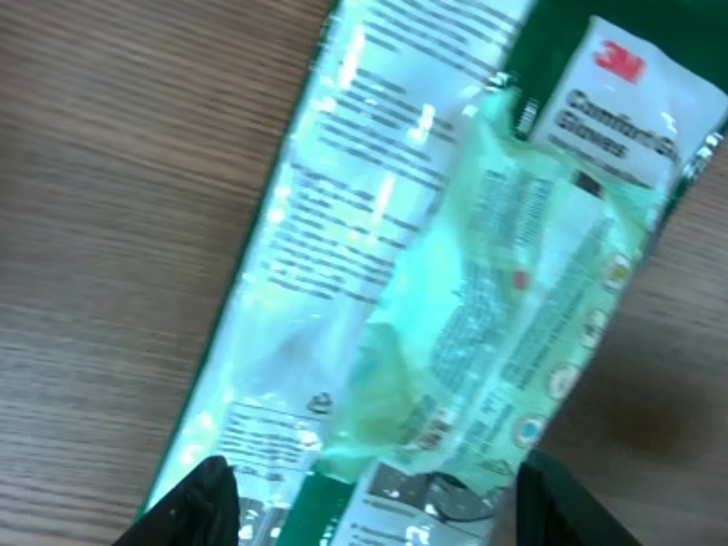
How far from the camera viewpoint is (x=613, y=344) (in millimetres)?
225

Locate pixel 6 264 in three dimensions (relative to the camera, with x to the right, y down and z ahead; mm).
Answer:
(-115, -3, 191)

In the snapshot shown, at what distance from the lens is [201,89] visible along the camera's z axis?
18.4cm

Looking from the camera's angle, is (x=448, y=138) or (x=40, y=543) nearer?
(x=448, y=138)

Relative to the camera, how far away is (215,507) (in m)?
0.082

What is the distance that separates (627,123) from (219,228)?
0.138m

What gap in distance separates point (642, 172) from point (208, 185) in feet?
0.471

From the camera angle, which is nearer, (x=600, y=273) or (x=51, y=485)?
(x=600, y=273)

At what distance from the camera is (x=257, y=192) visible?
19.4 centimetres

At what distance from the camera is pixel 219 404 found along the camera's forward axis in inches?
7.73

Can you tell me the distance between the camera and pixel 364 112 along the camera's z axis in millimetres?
179

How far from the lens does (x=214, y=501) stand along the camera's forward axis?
8.1 centimetres

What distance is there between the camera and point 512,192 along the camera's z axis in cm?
16.2

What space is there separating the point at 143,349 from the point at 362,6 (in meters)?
0.133

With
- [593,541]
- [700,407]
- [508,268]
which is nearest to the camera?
[593,541]

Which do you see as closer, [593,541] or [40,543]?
[593,541]

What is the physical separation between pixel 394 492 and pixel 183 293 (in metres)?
0.106

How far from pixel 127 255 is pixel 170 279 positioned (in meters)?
0.016

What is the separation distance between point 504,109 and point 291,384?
0.364ft

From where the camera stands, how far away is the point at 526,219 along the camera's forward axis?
0.167 metres

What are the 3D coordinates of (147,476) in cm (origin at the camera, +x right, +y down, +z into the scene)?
(-8.0, 7.5, 21.7)

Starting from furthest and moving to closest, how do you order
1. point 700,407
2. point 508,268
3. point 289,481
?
1. point 700,407
2. point 289,481
3. point 508,268

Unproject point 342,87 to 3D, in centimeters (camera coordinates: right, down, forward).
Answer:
(-0.6, -5.5, 17.6)
